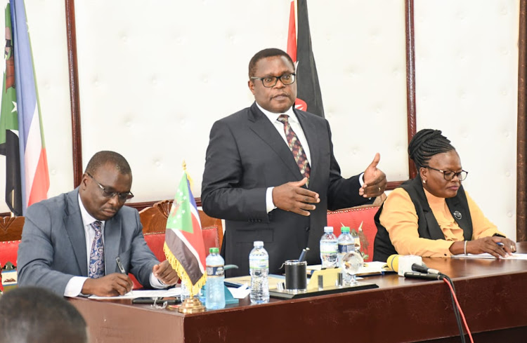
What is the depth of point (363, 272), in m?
5.824
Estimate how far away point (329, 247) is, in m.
5.473
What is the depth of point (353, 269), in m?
5.395
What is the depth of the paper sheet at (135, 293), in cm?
523.8
